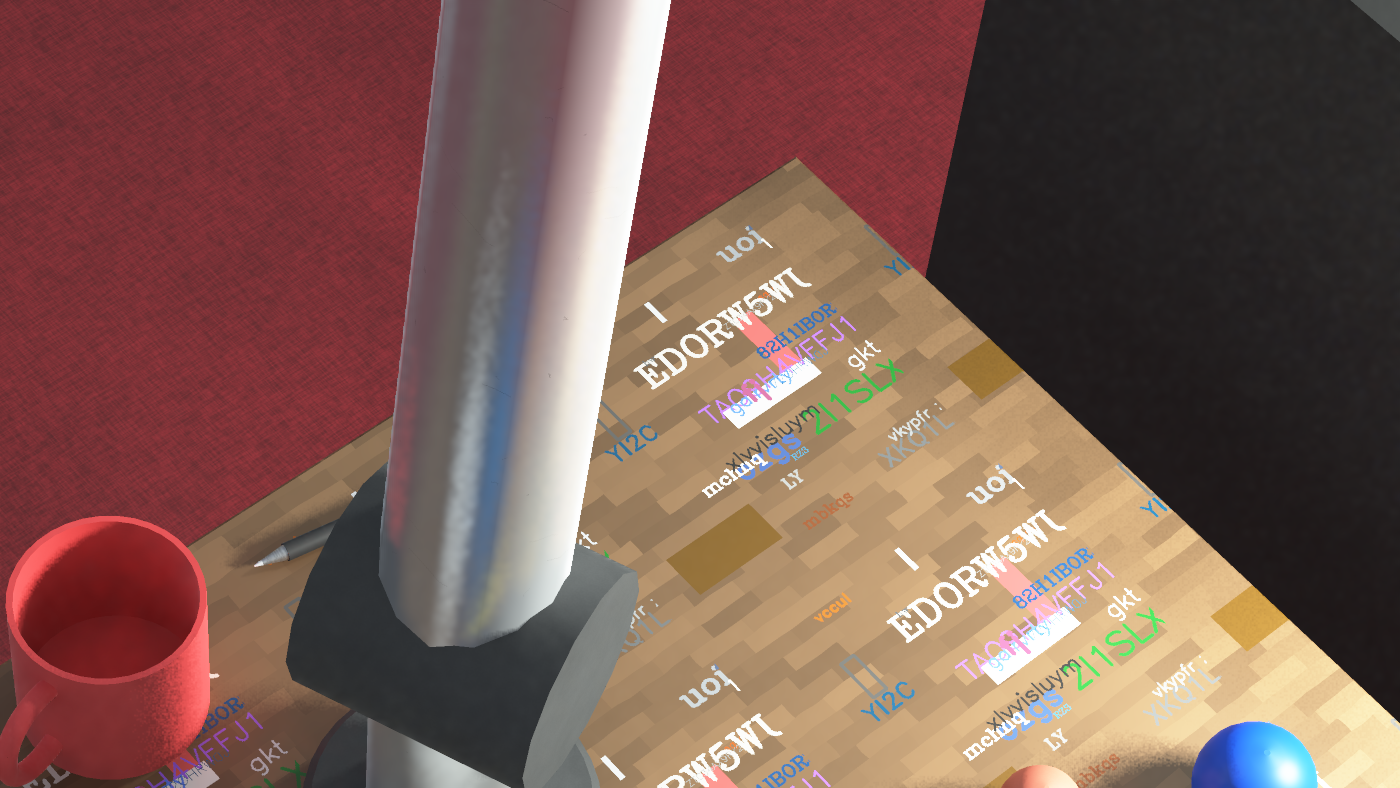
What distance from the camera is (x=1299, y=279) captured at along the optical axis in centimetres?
196.3

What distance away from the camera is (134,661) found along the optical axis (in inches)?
70.43

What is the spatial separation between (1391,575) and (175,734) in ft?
2.171

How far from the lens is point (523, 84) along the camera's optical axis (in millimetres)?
1322

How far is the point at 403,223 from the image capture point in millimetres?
2778

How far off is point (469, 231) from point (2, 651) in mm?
1244

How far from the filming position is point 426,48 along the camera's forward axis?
2.873 meters

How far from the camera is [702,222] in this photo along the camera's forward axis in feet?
6.457

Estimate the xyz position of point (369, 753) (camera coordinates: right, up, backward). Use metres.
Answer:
(-0.141, -0.153, -1.670)

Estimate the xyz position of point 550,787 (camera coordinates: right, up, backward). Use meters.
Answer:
(-0.066, -0.174, -1.734)

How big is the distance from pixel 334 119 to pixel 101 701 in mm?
1174

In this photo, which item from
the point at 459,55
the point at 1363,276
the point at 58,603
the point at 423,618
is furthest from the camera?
the point at 1363,276

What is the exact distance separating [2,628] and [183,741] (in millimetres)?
828

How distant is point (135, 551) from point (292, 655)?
0.195m

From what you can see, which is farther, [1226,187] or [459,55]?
[1226,187]

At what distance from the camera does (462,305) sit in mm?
1412

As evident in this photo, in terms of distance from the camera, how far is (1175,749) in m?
1.813

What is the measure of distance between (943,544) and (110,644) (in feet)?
1.297

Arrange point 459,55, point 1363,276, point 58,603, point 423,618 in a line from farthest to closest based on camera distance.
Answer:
1. point 1363,276
2. point 58,603
3. point 423,618
4. point 459,55

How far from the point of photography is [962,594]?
1.853 metres

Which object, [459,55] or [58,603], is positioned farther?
[58,603]

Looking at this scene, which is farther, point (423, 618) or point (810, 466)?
point (810, 466)

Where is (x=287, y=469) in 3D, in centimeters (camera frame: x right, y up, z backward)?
(-27.9, -5.1, -264.9)
